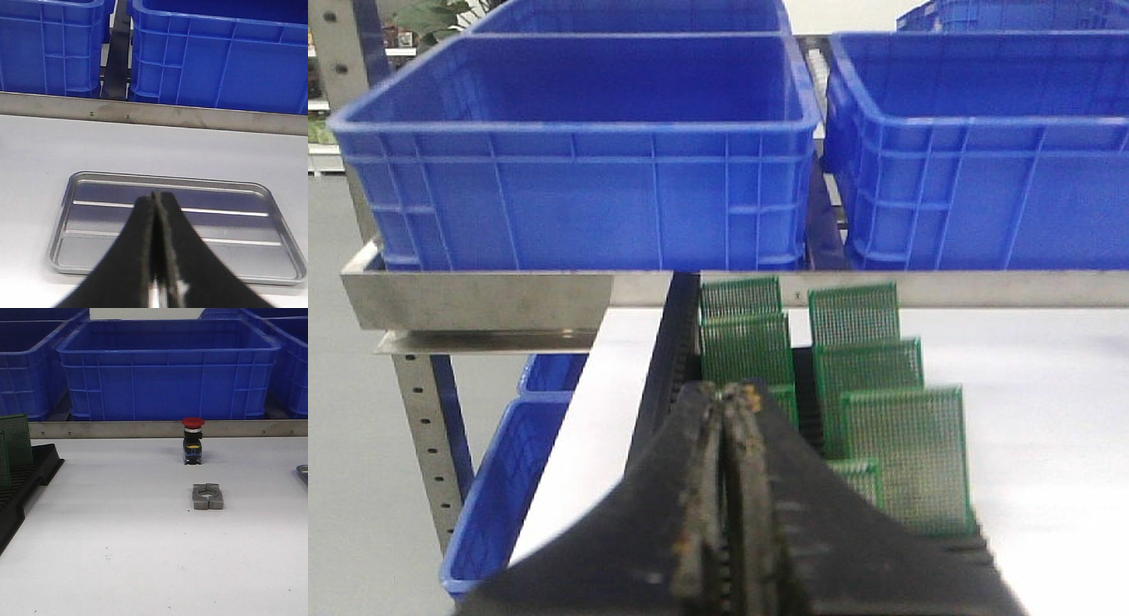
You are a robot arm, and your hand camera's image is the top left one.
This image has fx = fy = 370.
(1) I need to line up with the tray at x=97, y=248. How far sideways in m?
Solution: 0.052 meters to the left.
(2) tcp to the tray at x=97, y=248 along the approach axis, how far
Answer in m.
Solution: About 0.186 meters.
